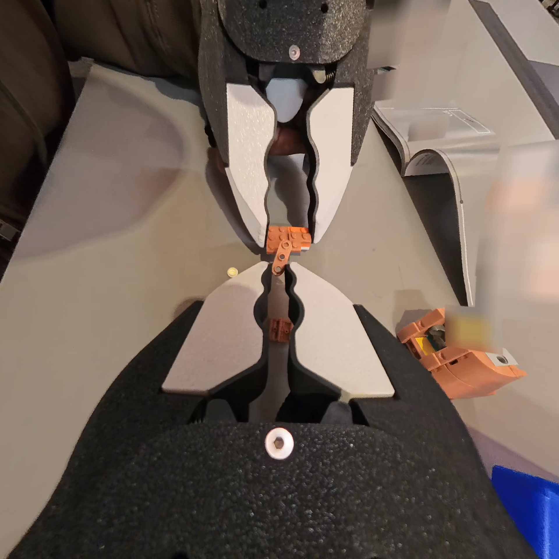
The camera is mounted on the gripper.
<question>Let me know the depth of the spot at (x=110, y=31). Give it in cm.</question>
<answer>~21.1cm.</answer>
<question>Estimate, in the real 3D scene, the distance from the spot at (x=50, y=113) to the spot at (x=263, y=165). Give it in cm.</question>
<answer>~20.4cm.</answer>
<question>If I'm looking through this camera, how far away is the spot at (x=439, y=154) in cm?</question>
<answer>~20.3cm.</answer>
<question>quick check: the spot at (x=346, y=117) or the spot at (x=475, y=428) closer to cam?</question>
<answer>The spot at (x=346, y=117).</answer>
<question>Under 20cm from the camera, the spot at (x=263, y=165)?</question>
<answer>Yes.</answer>
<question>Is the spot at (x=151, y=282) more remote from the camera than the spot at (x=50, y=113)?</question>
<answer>No.</answer>
